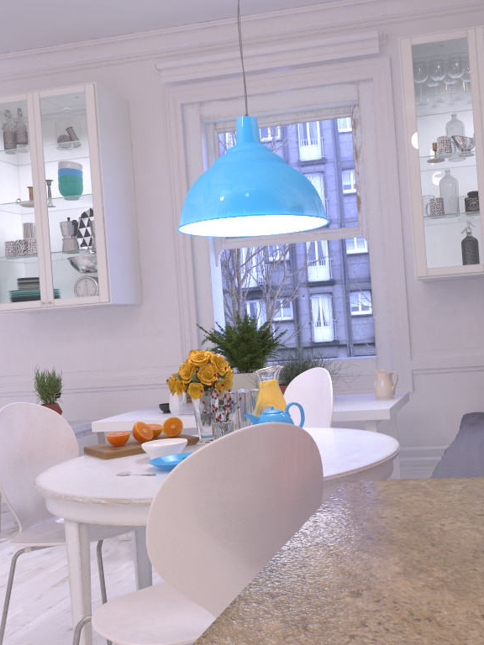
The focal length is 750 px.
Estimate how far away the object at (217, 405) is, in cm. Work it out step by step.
Opposite edges: (217, 379), (217, 438)
Real size ≈ 19.2 cm
Size in the image = 438 - 379 = 59 px
Depth = focal length * real size / size in the image = 750 * 19.2 / 59 = 244.1 cm
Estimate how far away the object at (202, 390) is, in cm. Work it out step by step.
Opposite edges: (185, 392), (233, 376)
Real size ≈ 29.3 cm
Size in the image = sqrt((233 - 185)^2 + (392 - 376)^2) = 51 px
Depth = focal length * real size / size in the image = 750 * 29.3 / 51 = 430.9 cm
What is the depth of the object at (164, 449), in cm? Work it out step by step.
Opposite edges: (142, 449), (187, 439)
Real size ≈ 15.0 cm
Size in the image = sqrt((187 - 142)^2 + (449 - 439)^2) = 46 px
Depth = focal length * real size / size in the image = 750 * 15.0 / 46 = 244.6 cm
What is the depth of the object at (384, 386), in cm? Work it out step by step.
Opposite edges: (384, 370), (384, 400)
Real size ≈ 15.5 cm
Size in the image = 400 - 370 = 30 px
Depth = focal length * real size / size in the image = 750 * 15.5 / 30 = 387.5 cm
